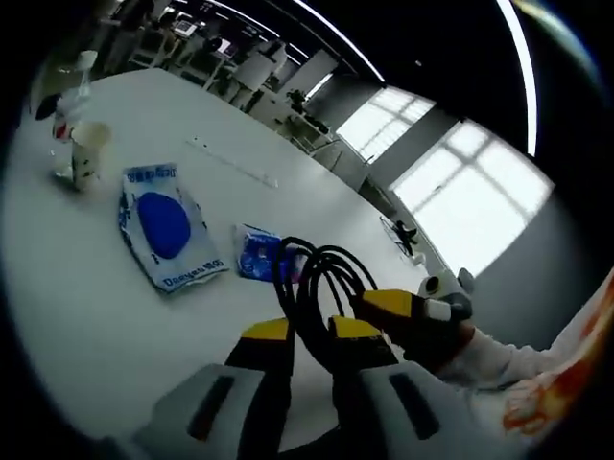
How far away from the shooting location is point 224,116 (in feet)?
2.135

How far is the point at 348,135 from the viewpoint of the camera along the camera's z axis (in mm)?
4034

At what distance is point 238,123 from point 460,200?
2.457 m

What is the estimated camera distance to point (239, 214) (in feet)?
1.207

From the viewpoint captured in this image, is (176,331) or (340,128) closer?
(176,331)

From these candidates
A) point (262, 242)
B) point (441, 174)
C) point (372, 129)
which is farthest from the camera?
point (372, 129)

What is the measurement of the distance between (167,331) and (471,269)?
2.397m

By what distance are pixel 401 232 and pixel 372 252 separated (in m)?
0.894

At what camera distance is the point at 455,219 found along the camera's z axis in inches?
77.61

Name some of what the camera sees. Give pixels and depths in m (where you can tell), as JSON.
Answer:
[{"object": "small blue packet", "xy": [256, 254], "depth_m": 0.322}, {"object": "white table", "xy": [86, 307]}, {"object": "coiled black cable", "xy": [317, 284]}, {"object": "paper cup", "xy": [84, 158]}, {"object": "blue-and-white pouch", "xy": [163, 225], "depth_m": 0.217}]

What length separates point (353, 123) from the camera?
405.1cm

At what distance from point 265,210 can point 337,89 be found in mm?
6374

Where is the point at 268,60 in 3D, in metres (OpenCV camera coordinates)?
(-0.556, -2.068, 1.805)

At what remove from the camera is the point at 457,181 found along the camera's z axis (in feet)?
6.765

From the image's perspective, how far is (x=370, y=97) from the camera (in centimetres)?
393.0

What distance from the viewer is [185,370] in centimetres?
13.5

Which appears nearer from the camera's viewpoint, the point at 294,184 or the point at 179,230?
the point at 179,230

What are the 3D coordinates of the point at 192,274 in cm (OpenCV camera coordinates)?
(-14.5, 5.5, 20.8)
